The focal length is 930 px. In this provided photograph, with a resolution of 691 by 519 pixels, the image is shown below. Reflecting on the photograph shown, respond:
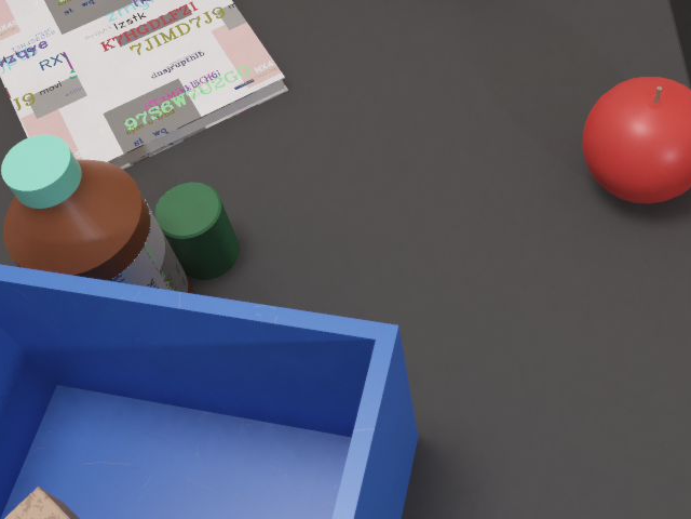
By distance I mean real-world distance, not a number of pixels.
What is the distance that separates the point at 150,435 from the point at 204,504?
0.048 m

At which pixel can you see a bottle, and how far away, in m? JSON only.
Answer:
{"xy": [83, 220], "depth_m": 0.414}

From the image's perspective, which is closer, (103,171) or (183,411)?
(103,171)

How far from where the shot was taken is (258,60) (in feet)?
1.928

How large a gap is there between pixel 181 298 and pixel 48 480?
156 mm

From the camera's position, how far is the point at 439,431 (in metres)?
0.458

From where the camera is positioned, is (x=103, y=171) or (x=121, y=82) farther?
(x=121, y=82)

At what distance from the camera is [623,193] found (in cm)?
48.6

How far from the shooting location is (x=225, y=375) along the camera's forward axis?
42.7cm

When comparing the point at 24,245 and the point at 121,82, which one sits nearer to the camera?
the point at 24,245

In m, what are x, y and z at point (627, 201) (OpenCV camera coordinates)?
(0.157, -0.032, 0.513)

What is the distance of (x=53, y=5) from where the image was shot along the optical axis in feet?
2.092

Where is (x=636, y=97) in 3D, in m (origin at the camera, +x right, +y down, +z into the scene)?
(0.149, -0.083, 0.472)

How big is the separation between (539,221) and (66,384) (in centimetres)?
26.9

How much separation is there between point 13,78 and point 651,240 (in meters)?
0.408

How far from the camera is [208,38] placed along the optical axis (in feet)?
1.979

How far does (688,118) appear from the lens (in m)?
0.465

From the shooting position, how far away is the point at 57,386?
1.628ft

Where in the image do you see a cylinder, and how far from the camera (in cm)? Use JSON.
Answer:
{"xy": [198, 230], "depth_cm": 48.5}
